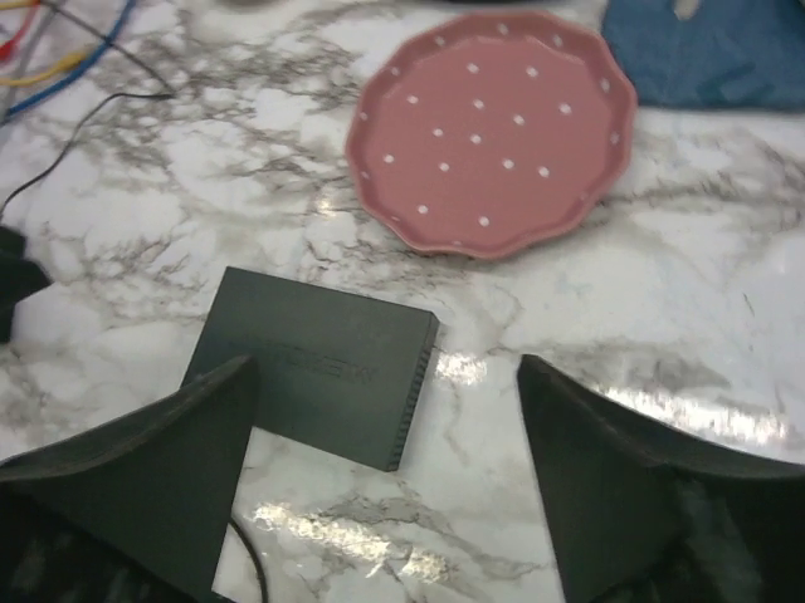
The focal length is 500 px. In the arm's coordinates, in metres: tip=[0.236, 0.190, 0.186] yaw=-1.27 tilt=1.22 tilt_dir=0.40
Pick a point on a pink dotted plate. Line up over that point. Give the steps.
Pink dotted plate: pixel (491, 135)
Where the gripper would land: (470, 424)
Error right in the image ≈ 0.028 m
Error up in the image ≈ 0.195 m
Image right, in the arm's axes = (cos(yaw), sin(yaw)) = (cos(-1.27), sin(-1.27)) = (0.296, -0.955)
Image up, in the arm's axes = (-sin(yaw), cos(yaw)) = (0.955, 0.296)
Move = error right × image right + error up × image up = 0.028 × (0.296, -0.955) + 0.195 × (0.955, 0.296) = (0.195, 0.031) m
New position = tip + move = (0.236, 0.190) + (0.195, 0.031) = (0.431, 0.221) m
Distance to move = √(0.195² + 0.031²) = 0.197 m
Lined up before the move (within 0.02 m)? 0.197 ≥ 0.02, so no
